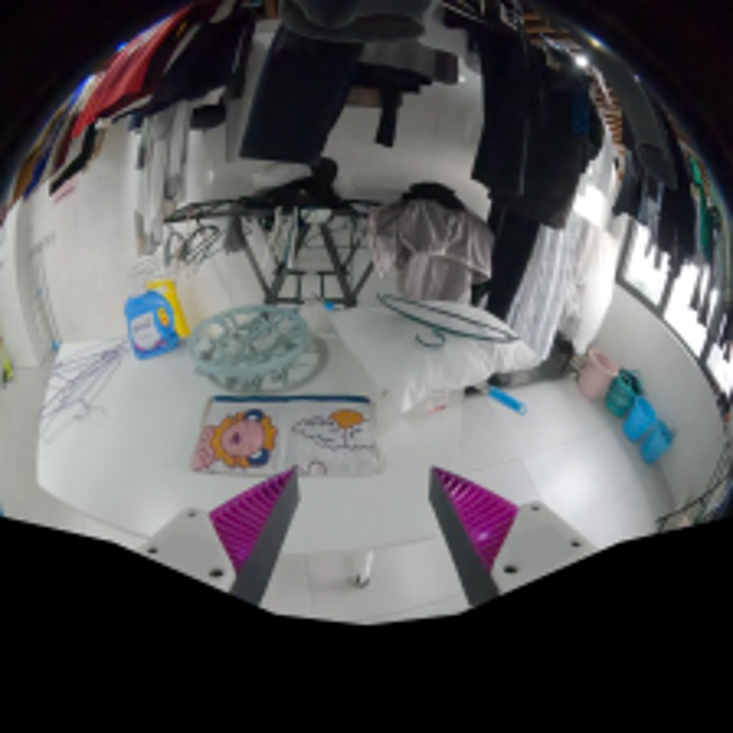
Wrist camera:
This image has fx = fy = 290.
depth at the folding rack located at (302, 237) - 111.1 centimeters
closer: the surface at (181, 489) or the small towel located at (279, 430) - The surface at (181, 489)
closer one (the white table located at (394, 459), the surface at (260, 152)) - The surface at (260, 152)
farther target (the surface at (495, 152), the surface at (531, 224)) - The surface at (531, 224)
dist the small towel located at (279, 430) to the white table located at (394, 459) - 22.2 centimeters
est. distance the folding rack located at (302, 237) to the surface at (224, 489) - 103.4 centimeters
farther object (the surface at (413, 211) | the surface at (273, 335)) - The surface at (413, 211)
